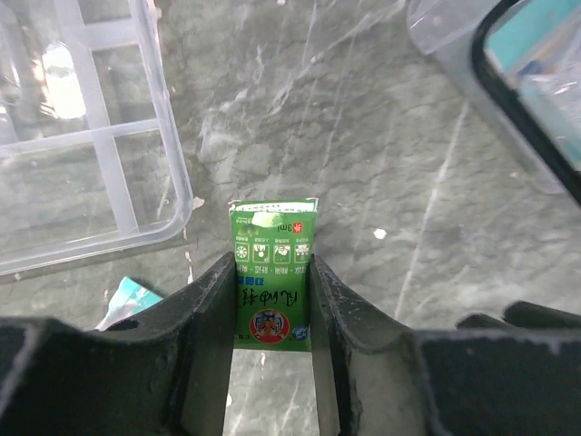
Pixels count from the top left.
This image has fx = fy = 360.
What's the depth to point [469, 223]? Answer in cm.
22.9 cm
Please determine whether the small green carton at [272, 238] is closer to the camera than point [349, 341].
no
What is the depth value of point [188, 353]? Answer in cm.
7.4 cm
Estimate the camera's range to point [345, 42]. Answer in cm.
20.2 cm
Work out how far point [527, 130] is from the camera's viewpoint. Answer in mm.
145 mm
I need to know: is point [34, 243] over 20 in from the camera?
no
